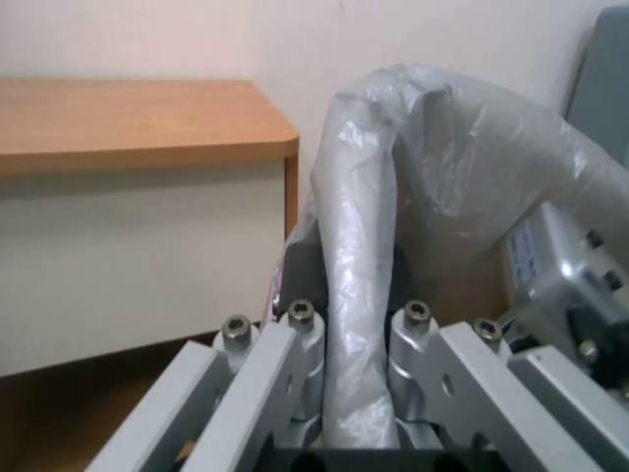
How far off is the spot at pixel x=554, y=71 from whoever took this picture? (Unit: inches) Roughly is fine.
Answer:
It's roughly 30 in from the lens.
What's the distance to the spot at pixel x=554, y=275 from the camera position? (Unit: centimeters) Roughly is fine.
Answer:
Roughly 11 cm.
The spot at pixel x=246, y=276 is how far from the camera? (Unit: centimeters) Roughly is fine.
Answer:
Close to 33 cm.
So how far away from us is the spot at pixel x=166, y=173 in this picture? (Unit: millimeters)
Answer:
Looks like 271 mm.
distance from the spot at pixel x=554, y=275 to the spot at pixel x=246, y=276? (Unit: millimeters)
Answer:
They're about 274 mm apart.
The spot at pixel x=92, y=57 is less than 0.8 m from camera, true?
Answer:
yes
